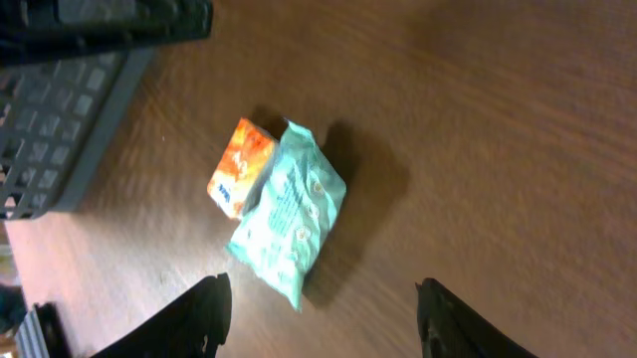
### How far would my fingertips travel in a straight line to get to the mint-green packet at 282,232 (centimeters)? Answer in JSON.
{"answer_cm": 13.0}

